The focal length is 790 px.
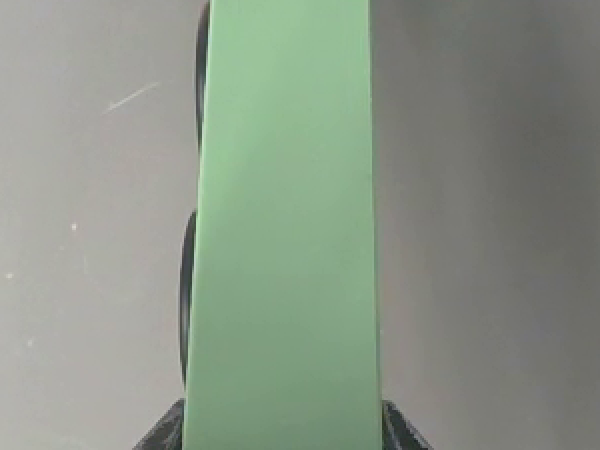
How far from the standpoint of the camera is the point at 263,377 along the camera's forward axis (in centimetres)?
11.1

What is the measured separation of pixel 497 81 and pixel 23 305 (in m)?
0.18

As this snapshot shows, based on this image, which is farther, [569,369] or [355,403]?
[569,369]

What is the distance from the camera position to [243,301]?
0.12 meters

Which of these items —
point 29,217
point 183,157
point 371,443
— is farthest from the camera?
point 29,217

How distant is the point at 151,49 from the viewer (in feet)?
0.88

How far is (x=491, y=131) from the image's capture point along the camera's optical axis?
212 mm

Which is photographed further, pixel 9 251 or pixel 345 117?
pixel 9 251

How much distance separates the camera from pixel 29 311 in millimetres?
282

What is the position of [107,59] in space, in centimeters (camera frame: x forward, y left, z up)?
(27.5, 6.6, 5.6)

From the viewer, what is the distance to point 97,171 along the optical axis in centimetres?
27.3

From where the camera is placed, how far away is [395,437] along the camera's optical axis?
125mm

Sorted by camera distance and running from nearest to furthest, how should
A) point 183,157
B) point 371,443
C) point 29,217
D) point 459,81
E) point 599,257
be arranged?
1. point 371,443
2. point 599,257
3. point 459,81
4. point 183,157
5. point 29,217

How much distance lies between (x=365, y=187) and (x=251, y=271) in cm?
2.3

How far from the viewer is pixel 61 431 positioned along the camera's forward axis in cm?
27.0

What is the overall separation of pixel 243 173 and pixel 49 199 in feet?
0.58

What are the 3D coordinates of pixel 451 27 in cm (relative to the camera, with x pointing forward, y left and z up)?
(22.0, -4.1, 5.3)

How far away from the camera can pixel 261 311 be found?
0.378ft

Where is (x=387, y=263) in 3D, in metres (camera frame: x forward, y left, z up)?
(0.222, -0.024, -0.011)

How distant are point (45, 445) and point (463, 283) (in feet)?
0.53

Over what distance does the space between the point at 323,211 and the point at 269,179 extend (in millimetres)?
10

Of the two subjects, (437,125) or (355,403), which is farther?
(437,125)

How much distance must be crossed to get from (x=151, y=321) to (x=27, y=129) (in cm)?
8.9
